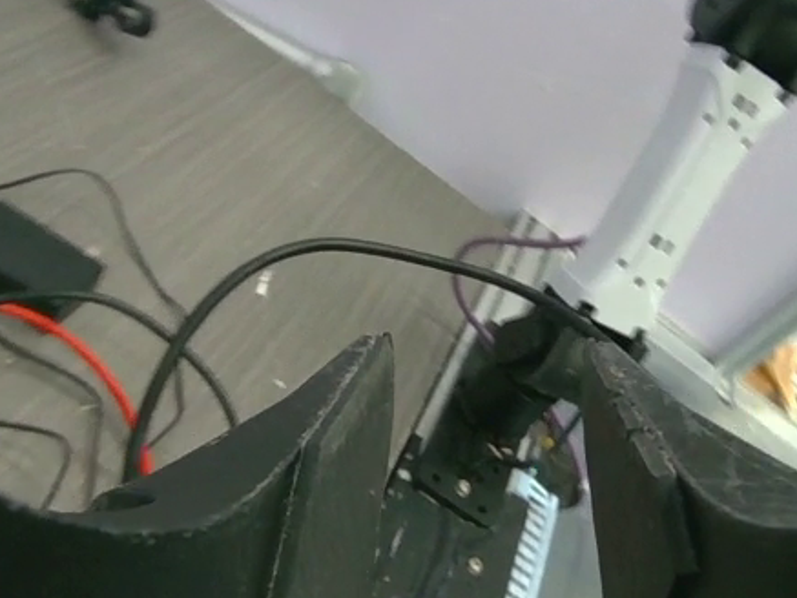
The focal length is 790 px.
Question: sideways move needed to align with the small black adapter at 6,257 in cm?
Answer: Left by 27.9 centimeters.

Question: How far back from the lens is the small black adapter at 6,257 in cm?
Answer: 44.9 centimeters.

